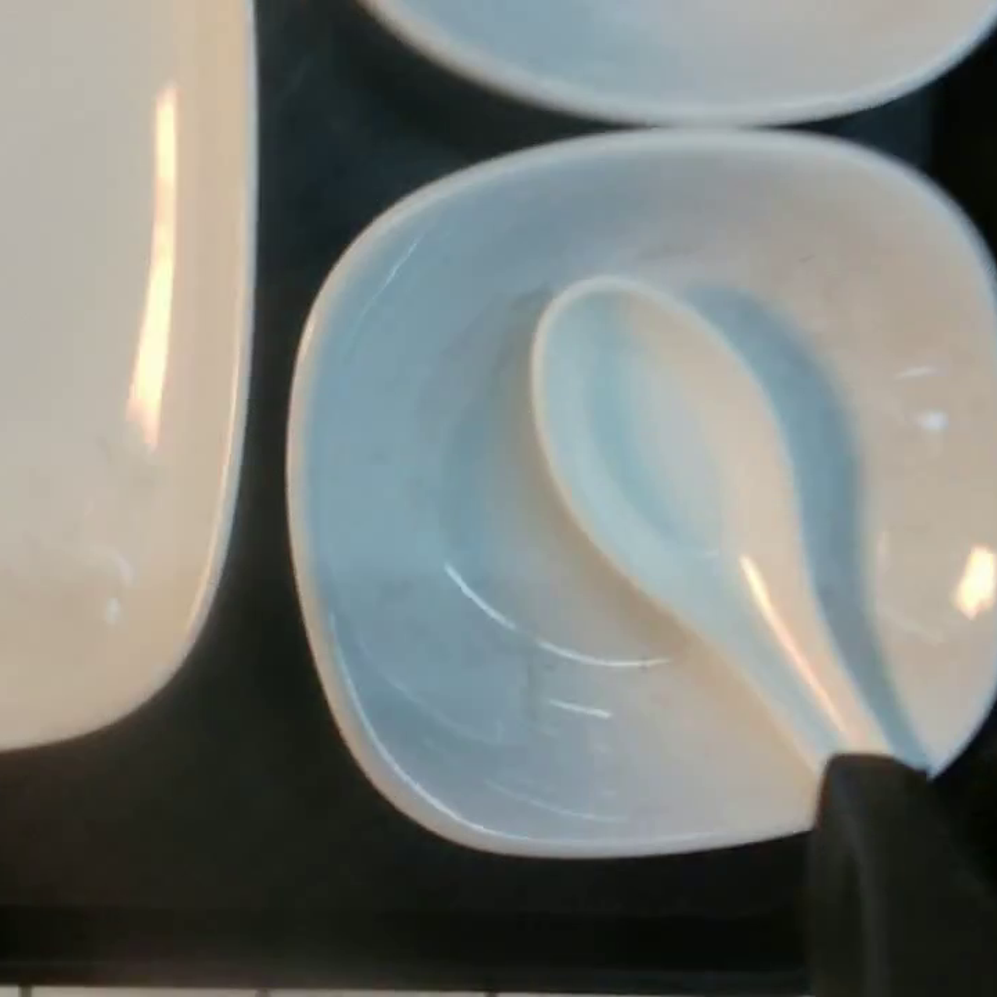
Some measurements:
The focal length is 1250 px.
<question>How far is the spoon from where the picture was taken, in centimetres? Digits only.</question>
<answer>24.5</answer>
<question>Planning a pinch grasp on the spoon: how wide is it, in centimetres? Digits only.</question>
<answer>3.9</answer>
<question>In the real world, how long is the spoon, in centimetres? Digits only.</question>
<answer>8.8</answer>
